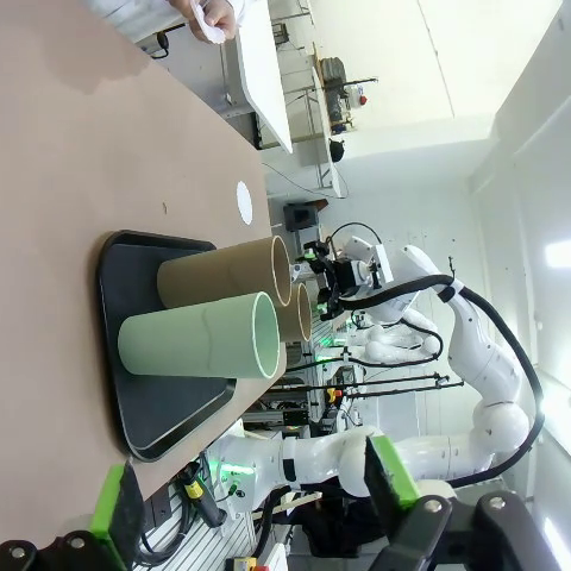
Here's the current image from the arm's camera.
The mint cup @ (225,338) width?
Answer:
70 millimeters
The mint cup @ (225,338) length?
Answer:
169 millimeters
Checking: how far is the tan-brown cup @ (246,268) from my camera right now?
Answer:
482 millimeters
